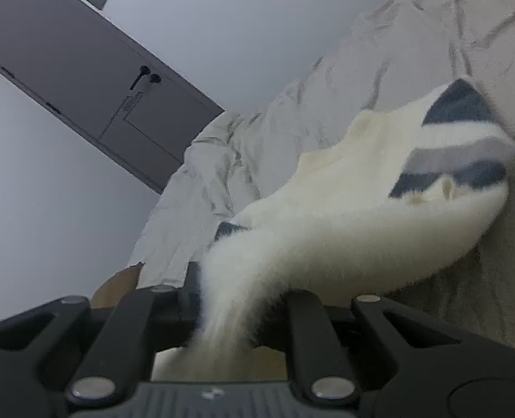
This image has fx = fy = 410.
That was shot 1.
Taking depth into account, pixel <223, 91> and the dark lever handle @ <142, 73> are 0.39 meters apart.
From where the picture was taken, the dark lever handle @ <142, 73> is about 1.77 meters away.
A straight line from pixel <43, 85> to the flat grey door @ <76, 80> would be 0.27 meters long.
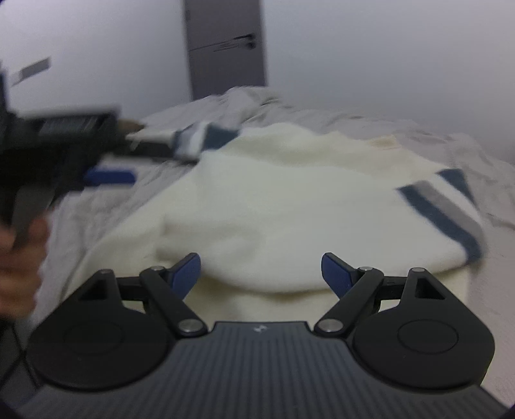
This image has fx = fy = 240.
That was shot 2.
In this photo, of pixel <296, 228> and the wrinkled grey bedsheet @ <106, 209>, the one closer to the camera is pixel <296, 228>.
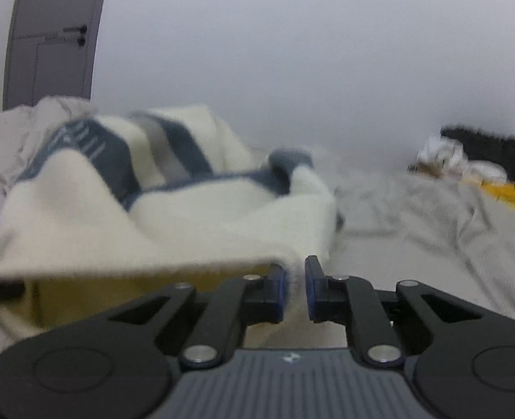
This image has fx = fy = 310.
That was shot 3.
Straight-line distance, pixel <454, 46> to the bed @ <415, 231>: 0.98 meters.
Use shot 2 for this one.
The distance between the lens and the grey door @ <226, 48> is 1.48 meters.
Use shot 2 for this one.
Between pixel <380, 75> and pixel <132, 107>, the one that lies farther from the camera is pixel <132, 107>.
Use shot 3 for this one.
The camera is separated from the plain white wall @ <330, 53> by 1.11 meters.
